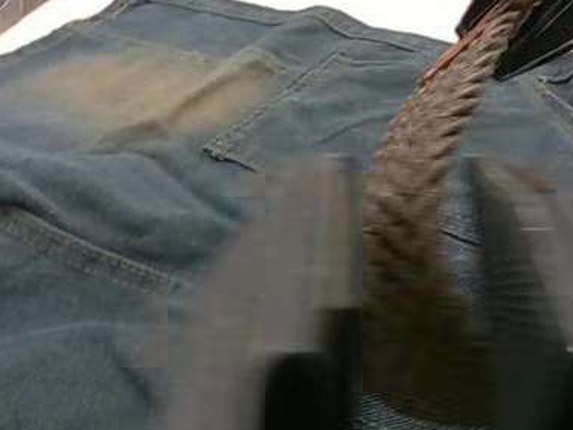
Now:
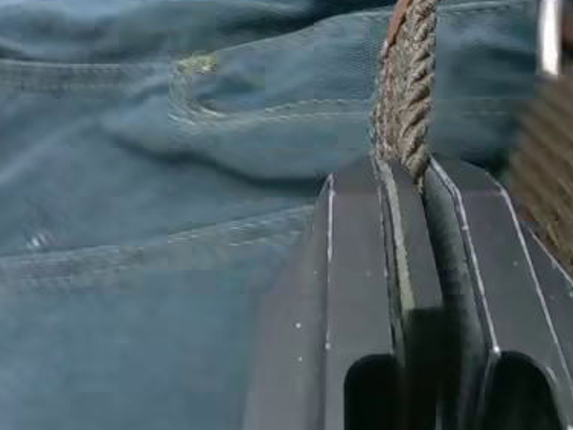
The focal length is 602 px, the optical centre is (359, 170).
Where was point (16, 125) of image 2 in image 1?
[24, 294]
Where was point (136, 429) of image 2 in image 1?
out of view
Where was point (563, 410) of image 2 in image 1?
on the gripper
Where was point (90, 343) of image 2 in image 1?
out of view
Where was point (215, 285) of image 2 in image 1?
out of view
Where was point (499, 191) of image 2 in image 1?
on the gripper
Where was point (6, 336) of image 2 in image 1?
out of view
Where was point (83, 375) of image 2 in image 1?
out of view
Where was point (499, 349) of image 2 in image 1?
on the gripper
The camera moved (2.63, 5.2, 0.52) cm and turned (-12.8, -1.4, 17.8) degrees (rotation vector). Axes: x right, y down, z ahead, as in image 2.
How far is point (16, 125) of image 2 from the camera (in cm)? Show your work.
Match in image 1: (24, 294)
Lens distortion: small
Without the rotation = (24, 294) rotated by (12.8, 1.4, -17.8) degrees = (86, 248)
Shift in y = 248 − 125 = 123 px
Pixels from centre = 248 − 170 = 78 px
Depth = (focal length × move down − pixels from centre × move ahead) ÷ shift = (602 × 5.2 − 78 × 0.52) ÷ 123 = (3130.4 − 40.56) ÷ 123 = 3089.84 ÷ 123 = 25.1 cm
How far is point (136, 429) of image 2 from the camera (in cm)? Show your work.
Match in image 1: out of view, so can't triangulate
Depth by eye ≈ 15.4 cm
